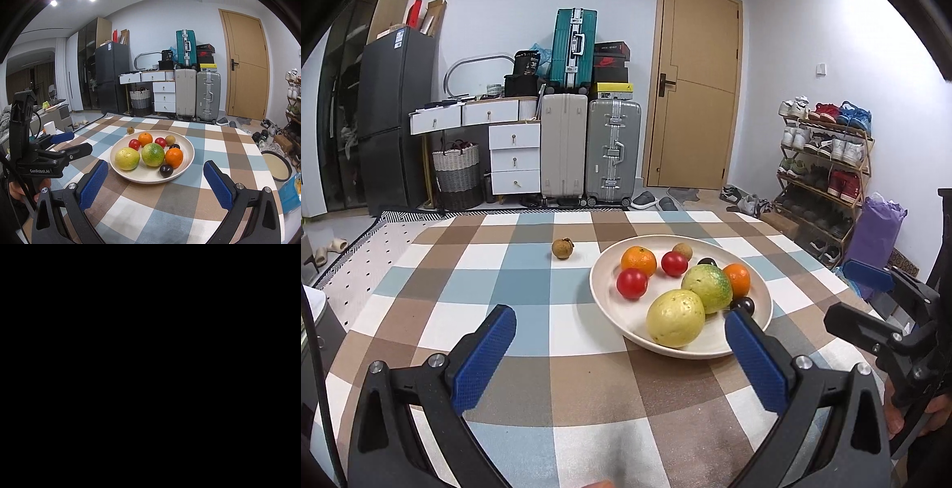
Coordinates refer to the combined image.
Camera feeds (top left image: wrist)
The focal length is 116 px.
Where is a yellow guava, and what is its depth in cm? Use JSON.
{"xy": [127, 158], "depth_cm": 21.1}
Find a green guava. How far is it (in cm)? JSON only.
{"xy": [153, 154], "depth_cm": 21.8}
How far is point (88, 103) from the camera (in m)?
2.42
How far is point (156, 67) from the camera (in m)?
1.73
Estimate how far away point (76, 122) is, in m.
1.75
